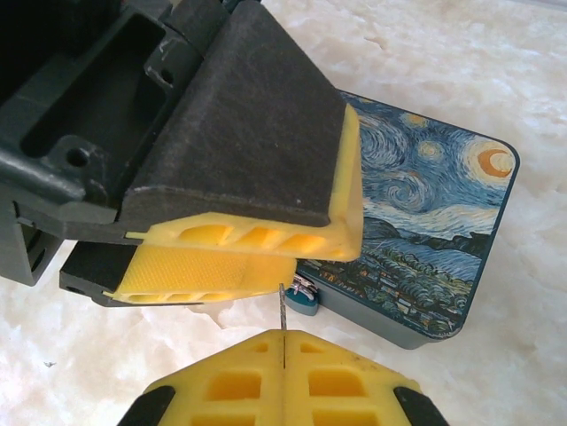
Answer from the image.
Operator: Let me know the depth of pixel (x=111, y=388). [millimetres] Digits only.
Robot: 246
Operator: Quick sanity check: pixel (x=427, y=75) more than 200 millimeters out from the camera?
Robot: Yes
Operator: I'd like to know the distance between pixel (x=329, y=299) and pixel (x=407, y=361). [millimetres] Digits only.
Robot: 68
